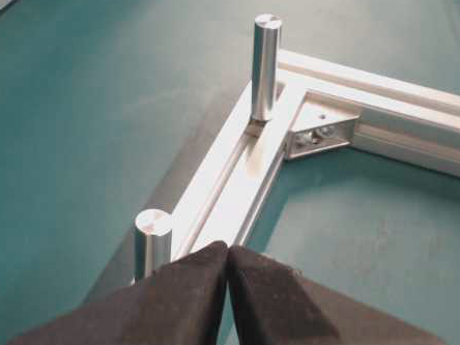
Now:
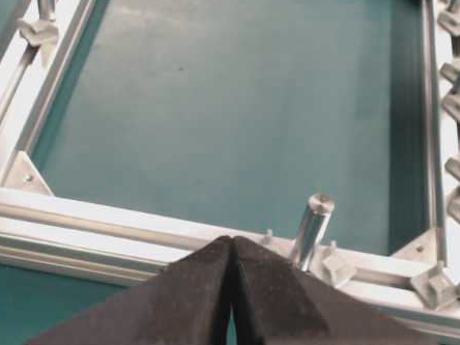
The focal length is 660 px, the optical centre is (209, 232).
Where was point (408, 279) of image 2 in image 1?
out of view
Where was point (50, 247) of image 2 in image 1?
out of view
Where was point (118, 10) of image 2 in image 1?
hidden
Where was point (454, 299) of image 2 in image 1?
out of view
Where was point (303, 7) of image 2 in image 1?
out of view
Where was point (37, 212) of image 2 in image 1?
out of view
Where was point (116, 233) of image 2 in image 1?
out of view
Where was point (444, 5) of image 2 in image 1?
out of view
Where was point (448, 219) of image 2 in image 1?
out of view
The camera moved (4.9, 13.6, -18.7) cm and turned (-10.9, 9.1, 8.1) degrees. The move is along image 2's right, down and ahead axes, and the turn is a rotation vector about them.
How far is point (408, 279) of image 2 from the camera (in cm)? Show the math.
Same point in image 1: out of view, so can't triangulate
Depth by eye ≈ 34.5 cm
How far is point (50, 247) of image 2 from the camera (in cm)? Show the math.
Same point in image 1: out of view, so can't triangulate
Depth by eye ≈ 33.7 cm
